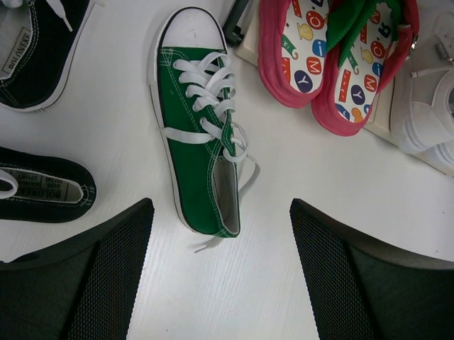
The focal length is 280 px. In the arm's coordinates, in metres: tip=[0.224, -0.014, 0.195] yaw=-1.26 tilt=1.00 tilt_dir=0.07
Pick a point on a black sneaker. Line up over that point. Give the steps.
Black sneaker: at (43, 189)
Going straight down, the gripper lands at: (165, 199)
Gap right in the picture ~ -0.118 m
Gap up in the picture ~ 0.011 m
Picture right, in the arm's axes = (cos(yaw), sin(yaw)) = (cos(-1.26), sin(-1.26)) = (0.306, -0.952)
Picture up, in the arm's axes = (-sin(yaw), cos(yaw)) = (0.952, 0.306)
Move = gap right * picture right + gap up * picture up = -0.118 * (0.306, -0.952) + 0.011 * (0.952, 0.306) = (-0.026, 0.116) m
Target = tip + move = (0.224, -0.014) + (-0.026, 0.116) = (0.198, 0.102) m
Length of the move = sqrt((-0.026)**2 + 0.116**2) = 0.119 m
Lined up before moving (within 0.02 m)? 0.119 >= 0.02, so no
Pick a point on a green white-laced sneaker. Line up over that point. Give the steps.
Green white-laced sneaker: at (189, 74)
Going straight down, the gripper lands at: (165, 199)
Gap right in the picture ~ 0.012 m
Gap up in the picture ~ 0.128 m
Picture right, in the arm's axes = (cos(yaw), sin(yaw)) = (cos(-1.26), sin(-1.26)) = (0.306, -0.952)
Picture up, in the arm's axes = (-sin(yaw), cos(yaw)) = (0.952, 0.306)
Move = gap right * picture right + gap up * picture up = 0.012 * (0.306, -0.952) + 0.128 * (0.952, 0.306) = (0.126, 0.028) m
Target = tip + move = (0.224, -0.014) + (0.126, 0.028) = (0.350, 0.014) m
Length of the move = sqrt(0.126**2 + 0.028**2) = 0.129 m
Lined up before moving (within 0.02 m)? 0.129 >= 0.02, so no
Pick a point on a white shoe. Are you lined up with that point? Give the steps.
White shoe: at (423, 100)
Going straight down, the gripper lands at: (165, 199)
Gap right in the picture ~ 0.336 m
Gap up in the picture ~ 0.135 m
Picture right, in the arm's axes = (cos(yaw), sin(yaw)) = (cos(-1.26), sin(-1.26)) = (0.306, -0.952)
Picture up, in the arm's axes = (-sin(yaw), cos(yaw)) = (0.952, 0.306)
Move = gap right * picture right + gap up * picture up = 0.336 * (0.306, -0.952) + 0.135 * (0.952, 0.306) = (0.231, -0.279) m
Target = tip + move = (0.224, -0.014) + (0.231, -0.279) = (0.455, -0.293) m
Length of the move = sqrt(0.231**2 + (-0.279)**2) = 0.362 m
Lined up (within 0.02 m)? 0.362 >= 0.02, so no
